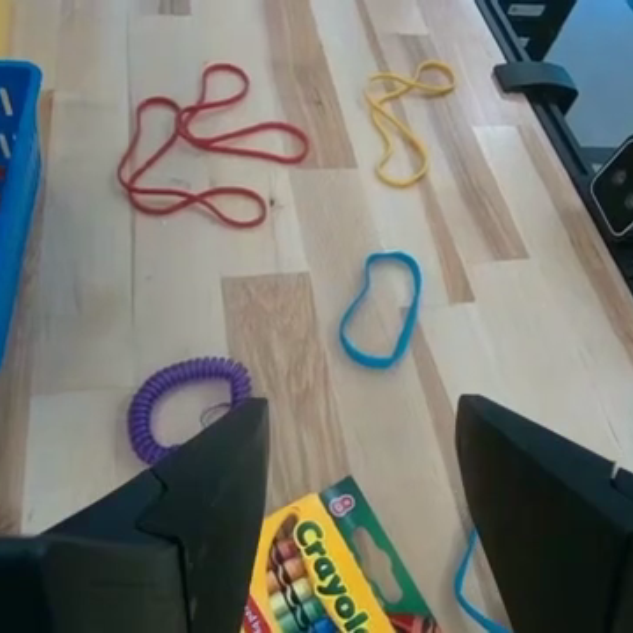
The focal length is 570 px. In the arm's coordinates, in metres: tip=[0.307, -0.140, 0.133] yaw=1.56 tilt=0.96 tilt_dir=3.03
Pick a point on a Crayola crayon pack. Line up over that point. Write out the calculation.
Crayola crayon pack: at (312, 595)
Spot straight below the gripper: (301, 567)
Offset right in the picture ≈ 0.004 m
Offset up in the picture ≈ -0.010 m
Picture right, in the arm's axes = (cos(yaw), sin(yaw)) = (cos(1.56), sin(1.56)) = (0.011, 1.000)
Picture up, in the arm's axes = (-sin(yaw), cos(yaw)) = (-1.000, 0.011)
Move = offset right · picture right + offset up · picture up = 0.004 · (0.011, 1.000) + (-0.010) · (-1.000, 0.011) = (0.010, 0.004) m
Goal = tip + move = (0.307, -0.140) + (0.010, 0.004) = (0.317, -0.136) m
Length of the move = √(0.010² + 0.004²) = 0.011 m
Lined up already (within 0.02 m)? 0.011 < 0.02, so yes
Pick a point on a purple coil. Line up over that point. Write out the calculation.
Purple coil: at (196, 370)
Spot straight below the gripper: (301, 567)
Offset right in the picture ≈ -0.049 m
Offset up in the picture ≈ 0.082 m
Picture right, in the arm's axes = (cos(yaw), sin(yaw)) = (cos(1.56), sin(1.56)) = (0.011, 1.000)
Picture up, in the arm's axes = (-sin(yaw), cos(yaw)) = (-1.000, 0.011)
Move = offset right · picture right + offset up · picture up = -0.049 · (0.011, 1.000) + 0.082 · (-1.000, 0.011) = (-0.083, -0.048) m
Goal = tip + move = (0.307, -0.140) + (-0.083, -0.048) = (0.224, -0.188) m
Length of the move = √((-0.083)² + (-0.048)²) = 0.096 m
Lined up already (within 0.02 m)? 0.096 ≥ 0.02, so no
